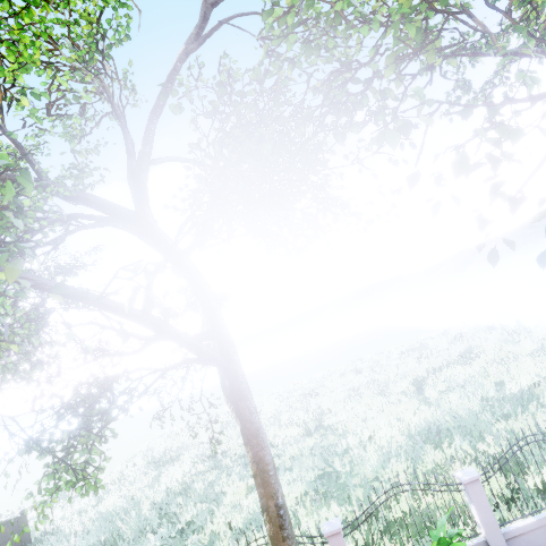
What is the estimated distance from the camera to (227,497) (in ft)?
55.6

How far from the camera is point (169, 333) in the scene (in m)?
7.22

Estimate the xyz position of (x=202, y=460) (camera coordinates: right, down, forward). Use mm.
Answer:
(-4571, 12123, 24611)

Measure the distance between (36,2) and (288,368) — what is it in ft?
199

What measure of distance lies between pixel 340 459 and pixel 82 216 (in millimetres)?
16201

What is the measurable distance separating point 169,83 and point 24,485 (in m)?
51.9

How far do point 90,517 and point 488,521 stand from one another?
71.3 ft

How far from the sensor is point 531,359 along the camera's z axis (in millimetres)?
21092

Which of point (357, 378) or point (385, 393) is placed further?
point (357, 378)

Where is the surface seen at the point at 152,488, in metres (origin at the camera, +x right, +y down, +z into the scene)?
(-7.26, 12.96, 23.05)

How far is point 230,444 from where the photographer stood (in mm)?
25915

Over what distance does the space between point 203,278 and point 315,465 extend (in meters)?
13.5

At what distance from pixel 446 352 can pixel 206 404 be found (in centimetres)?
3623

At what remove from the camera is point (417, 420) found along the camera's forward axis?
18.3 metres

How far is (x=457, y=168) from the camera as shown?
1.95 m

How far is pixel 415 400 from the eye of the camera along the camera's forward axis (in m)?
21.7

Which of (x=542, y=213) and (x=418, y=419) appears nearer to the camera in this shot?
(x=542, y=213)

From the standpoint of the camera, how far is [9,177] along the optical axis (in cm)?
810

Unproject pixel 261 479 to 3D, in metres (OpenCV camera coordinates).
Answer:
(-0.22, 4.08, 7.49)

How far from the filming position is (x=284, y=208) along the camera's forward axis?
5.84 m

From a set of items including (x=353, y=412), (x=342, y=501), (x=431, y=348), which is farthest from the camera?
(x=431, y=348)

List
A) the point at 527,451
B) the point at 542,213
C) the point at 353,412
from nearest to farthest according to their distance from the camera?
the point at 542,213, the point at 527,451, the point at 353,412

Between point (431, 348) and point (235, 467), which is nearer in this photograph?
point (235, 467)
